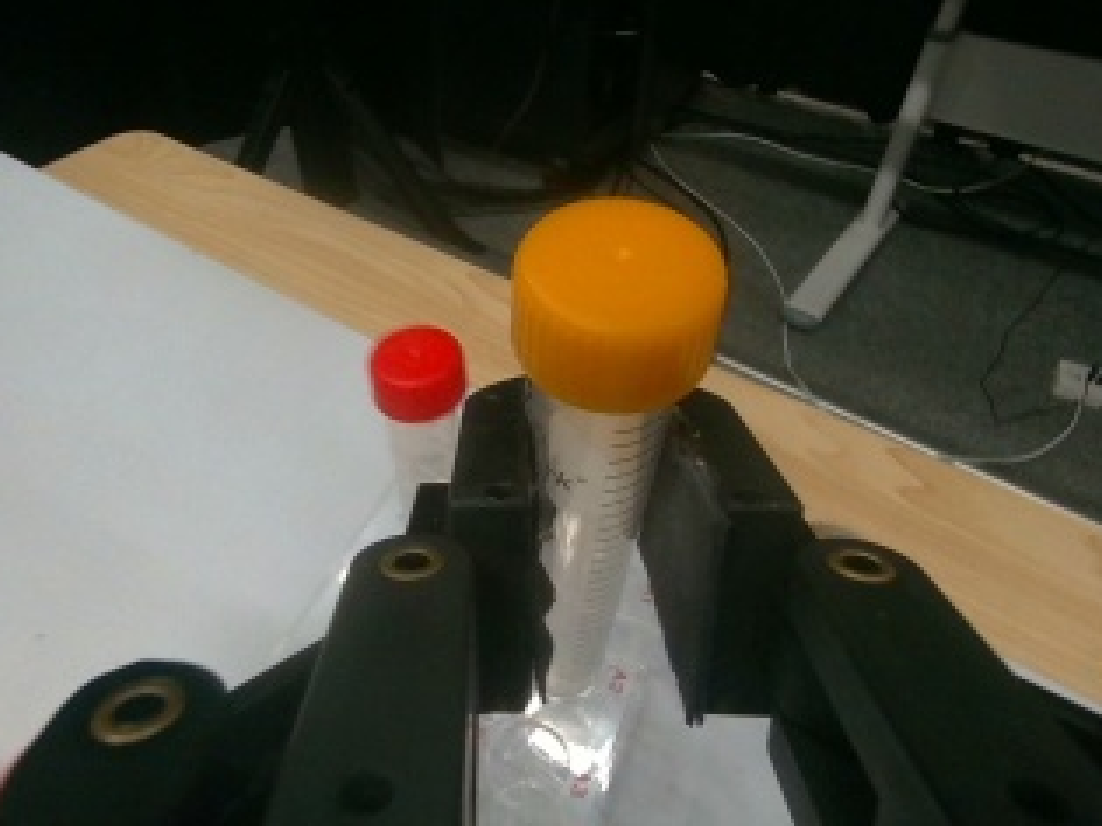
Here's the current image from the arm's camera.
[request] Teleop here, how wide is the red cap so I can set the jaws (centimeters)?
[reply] Roughly 1.9 centimetres
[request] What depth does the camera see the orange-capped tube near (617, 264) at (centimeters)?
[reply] Roughly 6.1 centimetres
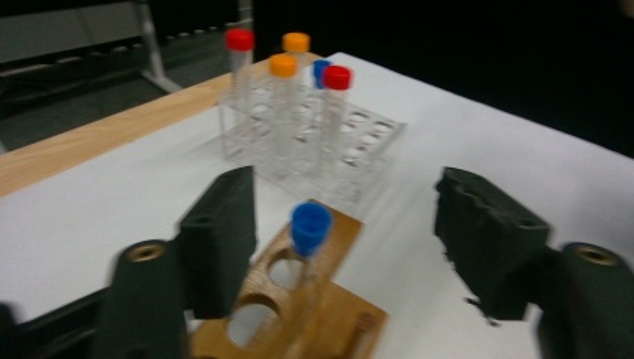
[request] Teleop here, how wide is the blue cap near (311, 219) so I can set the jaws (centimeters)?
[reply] Roughly 1.4 centimetres
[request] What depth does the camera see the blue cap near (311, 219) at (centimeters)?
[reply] Roughly 12.8 centimetres
